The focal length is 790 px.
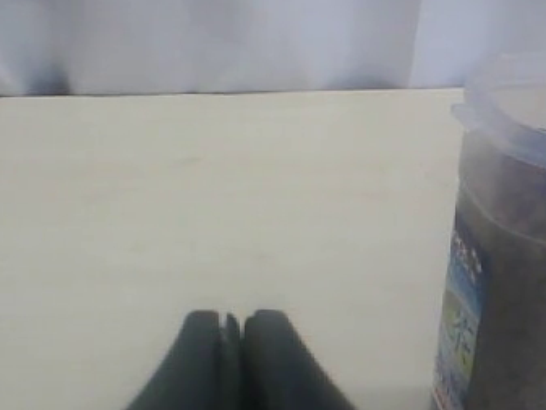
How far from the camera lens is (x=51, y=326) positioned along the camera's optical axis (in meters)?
0.426

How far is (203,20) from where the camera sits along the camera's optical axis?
2.106 ft

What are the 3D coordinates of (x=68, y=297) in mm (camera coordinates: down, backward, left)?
(52, -446, 115)

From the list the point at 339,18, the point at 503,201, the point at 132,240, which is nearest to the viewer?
the point at 503,201

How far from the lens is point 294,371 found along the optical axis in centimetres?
9.6

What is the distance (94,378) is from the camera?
1.290 feet

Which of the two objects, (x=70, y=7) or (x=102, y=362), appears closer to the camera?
(x=102, y=362)

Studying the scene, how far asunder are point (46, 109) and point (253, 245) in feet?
0.870

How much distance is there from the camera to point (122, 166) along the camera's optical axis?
58.0 cm

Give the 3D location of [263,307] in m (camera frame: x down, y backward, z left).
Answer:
(0.057, -0.442, 0.005)

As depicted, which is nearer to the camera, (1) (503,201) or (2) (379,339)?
(1) (503,201)

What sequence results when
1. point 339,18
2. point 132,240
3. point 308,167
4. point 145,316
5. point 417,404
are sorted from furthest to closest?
point 339,18 > point 308,167 > point 132,240 > point 145,316 > point 417,404

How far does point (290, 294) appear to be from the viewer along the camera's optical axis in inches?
17.81

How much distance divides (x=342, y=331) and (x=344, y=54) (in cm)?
31.7

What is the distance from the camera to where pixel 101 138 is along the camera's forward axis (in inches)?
24.31

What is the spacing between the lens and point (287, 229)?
0.509 m

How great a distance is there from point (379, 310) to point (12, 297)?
0.675 ft

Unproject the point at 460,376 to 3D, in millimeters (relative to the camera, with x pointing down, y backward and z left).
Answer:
(68, -321, -74)

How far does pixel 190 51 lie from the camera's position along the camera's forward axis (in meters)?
0.658

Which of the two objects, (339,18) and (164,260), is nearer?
(164,260)

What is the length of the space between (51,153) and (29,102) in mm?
98

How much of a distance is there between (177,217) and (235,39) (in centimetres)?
20.2

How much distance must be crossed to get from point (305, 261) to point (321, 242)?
0.075ft
